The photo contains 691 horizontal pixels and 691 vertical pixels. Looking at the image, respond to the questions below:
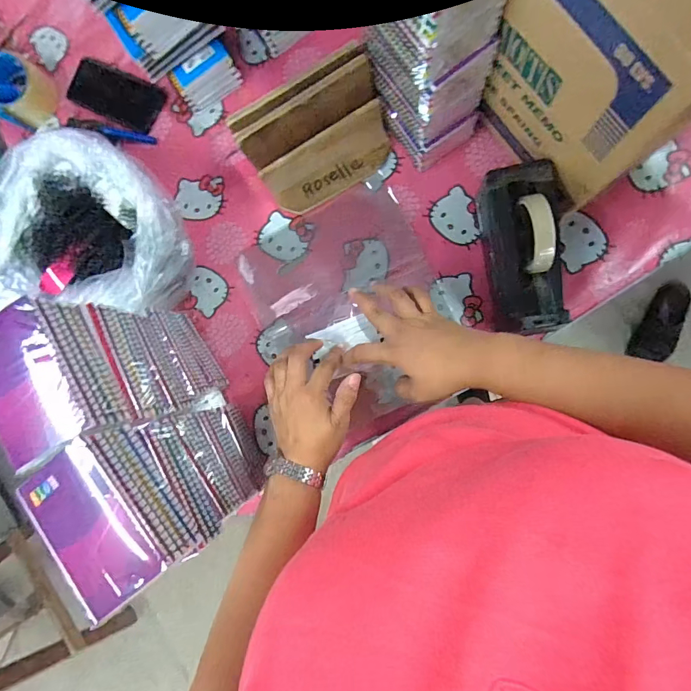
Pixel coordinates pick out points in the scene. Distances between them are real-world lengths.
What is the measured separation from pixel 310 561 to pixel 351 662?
57 mm

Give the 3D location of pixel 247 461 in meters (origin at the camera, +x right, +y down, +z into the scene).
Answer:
(-0.137, 0.162, 0.568)

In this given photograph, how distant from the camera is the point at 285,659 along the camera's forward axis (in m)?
0.195

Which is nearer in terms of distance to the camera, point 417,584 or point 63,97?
point 417,584

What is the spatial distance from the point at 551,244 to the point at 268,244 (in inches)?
15.23

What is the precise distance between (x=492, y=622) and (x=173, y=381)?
432 millimetres

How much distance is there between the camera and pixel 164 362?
49.7 cm

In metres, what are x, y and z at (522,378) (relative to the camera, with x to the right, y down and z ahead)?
(0.155, 0.029, 0.355)

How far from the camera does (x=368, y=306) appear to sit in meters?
0.445

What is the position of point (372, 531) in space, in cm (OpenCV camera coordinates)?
(1.5, 10.4, 22.8)

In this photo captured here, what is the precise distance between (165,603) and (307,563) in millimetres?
1603

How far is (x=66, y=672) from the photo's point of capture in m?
1.390

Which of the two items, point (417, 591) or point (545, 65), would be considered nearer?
point (417, 591)

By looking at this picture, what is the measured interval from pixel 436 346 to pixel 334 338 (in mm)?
129

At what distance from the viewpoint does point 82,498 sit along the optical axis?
0.359 metres

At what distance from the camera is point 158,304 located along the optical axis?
56.4 centimetres

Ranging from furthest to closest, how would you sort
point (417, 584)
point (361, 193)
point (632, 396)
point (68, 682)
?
point (68, 682), point (361, 193), point (632, 396), point (417, 584)

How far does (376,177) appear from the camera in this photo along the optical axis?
0.595 m

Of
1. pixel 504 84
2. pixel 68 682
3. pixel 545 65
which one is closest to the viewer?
pixel 545 65

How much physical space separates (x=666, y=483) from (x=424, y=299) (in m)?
0.291

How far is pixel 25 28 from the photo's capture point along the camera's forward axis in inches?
27.21

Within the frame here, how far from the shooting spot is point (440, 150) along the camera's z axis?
0.573 meters

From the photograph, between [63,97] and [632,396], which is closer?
[632,396]
